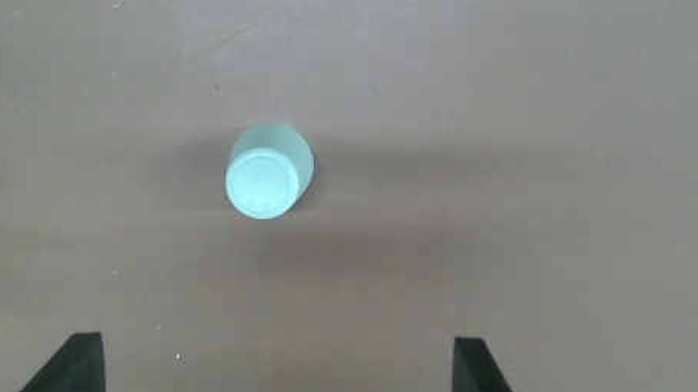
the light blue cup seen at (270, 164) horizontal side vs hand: left
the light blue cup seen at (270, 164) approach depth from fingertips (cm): 28.4
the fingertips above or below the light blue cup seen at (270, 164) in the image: below
